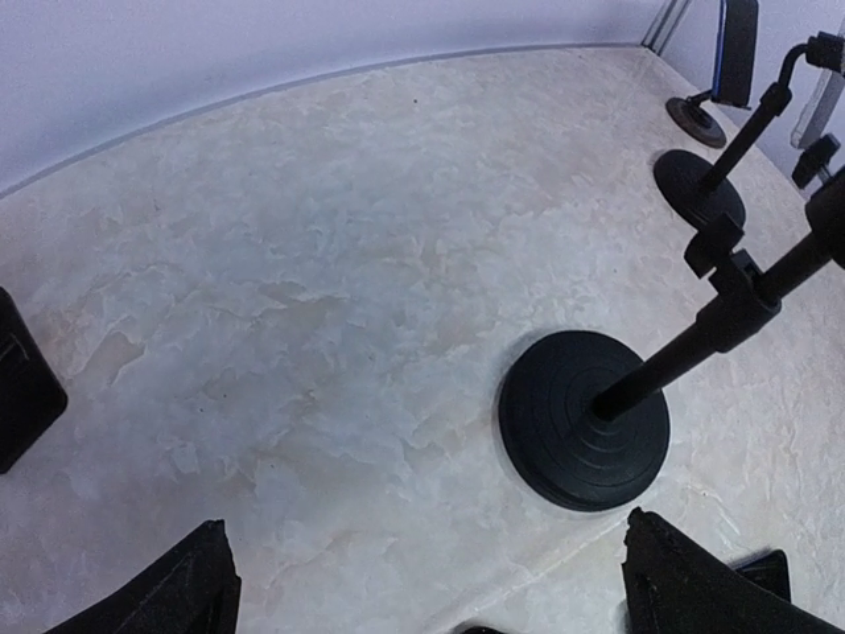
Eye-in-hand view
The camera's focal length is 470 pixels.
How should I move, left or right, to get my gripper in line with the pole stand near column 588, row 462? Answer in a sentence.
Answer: For alignment with the pole stand near column 588, row 462, the direction of travel is right.
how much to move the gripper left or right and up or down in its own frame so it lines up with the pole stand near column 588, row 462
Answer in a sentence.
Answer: To center the pole stand near column 588, row 462 on the tool axis, the gripper moves 3.5 inches to the right and 3.4 inches down.
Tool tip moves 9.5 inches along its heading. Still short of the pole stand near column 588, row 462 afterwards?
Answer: No
